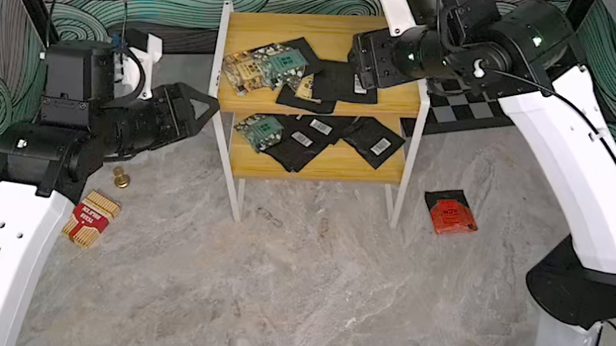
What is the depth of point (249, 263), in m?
0.913
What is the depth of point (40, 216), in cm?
43.8
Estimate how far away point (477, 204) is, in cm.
98.0
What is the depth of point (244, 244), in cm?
93.8
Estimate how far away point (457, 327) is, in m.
0.842
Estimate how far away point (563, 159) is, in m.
0.447
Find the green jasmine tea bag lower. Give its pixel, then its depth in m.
(262, 131), 0.886 m
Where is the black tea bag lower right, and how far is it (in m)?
(375, 141), 0.875 m
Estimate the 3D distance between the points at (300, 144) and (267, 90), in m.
0.180
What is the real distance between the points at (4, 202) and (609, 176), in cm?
51.4
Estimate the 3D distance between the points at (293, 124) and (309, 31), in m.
0.177
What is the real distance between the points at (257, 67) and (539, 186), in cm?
62.8
